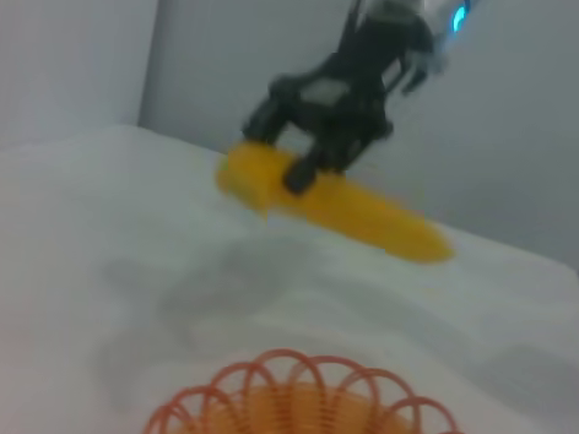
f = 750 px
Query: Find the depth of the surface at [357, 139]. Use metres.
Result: 0.498 m.
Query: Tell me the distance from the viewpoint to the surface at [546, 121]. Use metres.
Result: 0.904 m.
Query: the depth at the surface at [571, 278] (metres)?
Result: 0.819 m.
